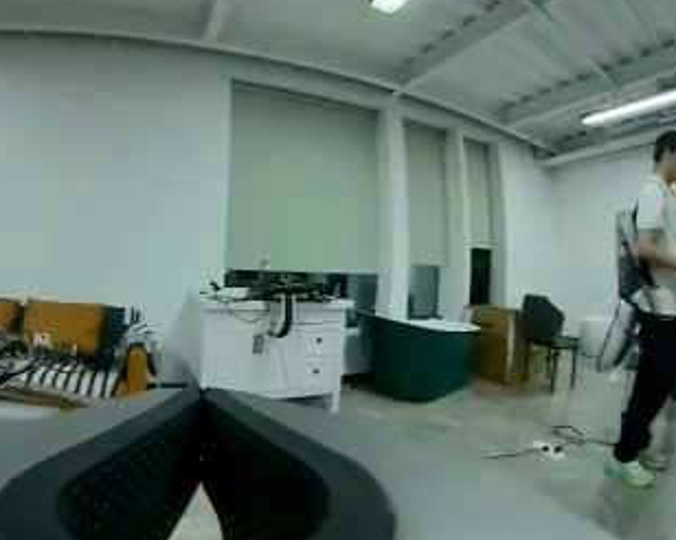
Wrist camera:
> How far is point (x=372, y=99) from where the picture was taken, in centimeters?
Roughly 299.2 cm.
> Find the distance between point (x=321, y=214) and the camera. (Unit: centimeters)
Point (x=321, y=214) sits about 285.6 cm away.
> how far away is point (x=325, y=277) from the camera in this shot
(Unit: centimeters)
The depth is 299.7 cm.
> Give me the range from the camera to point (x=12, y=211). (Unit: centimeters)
140.5 cm or so.
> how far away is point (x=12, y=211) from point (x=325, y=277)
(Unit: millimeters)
That's roughly 2542 mm.
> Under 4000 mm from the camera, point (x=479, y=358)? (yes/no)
yes
